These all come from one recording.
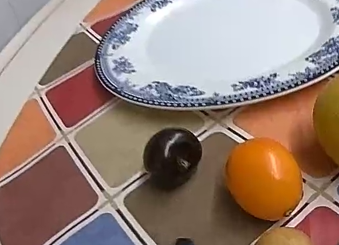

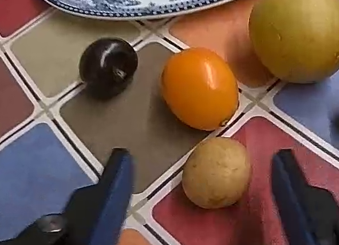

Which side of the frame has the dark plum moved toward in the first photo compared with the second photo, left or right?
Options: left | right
right
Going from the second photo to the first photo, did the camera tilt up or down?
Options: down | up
up
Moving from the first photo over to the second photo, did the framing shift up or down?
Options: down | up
down
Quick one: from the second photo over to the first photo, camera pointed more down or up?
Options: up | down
up
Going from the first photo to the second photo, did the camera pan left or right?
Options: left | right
right
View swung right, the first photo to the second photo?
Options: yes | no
yes
